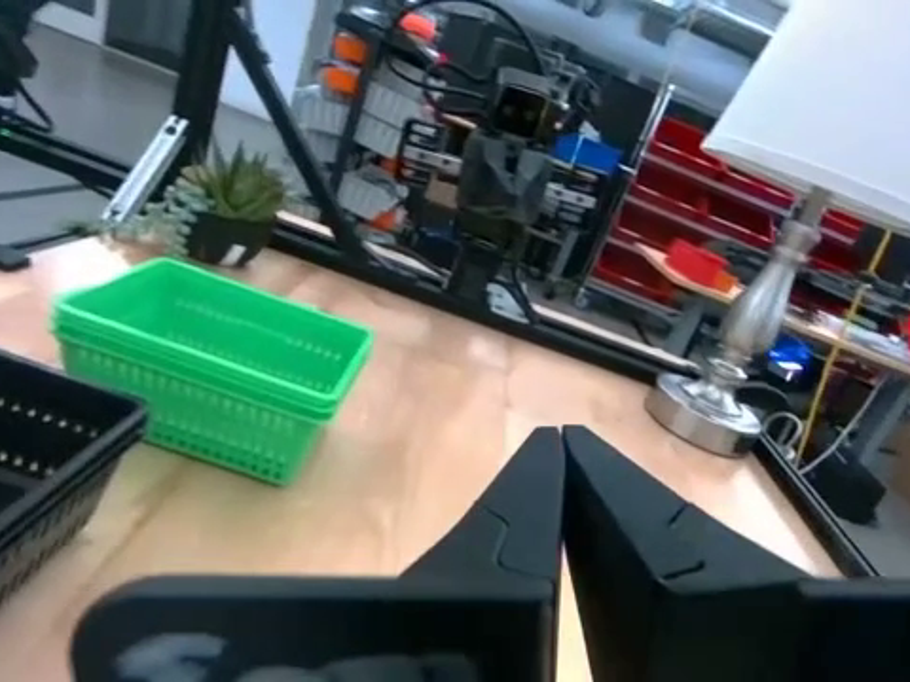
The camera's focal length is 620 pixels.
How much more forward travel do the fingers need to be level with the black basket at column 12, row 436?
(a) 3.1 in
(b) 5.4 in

b

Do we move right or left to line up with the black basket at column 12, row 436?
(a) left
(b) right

a

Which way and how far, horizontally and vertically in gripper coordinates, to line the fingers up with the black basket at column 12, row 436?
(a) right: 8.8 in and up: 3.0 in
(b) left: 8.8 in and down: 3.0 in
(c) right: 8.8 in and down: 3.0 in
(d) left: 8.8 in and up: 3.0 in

b

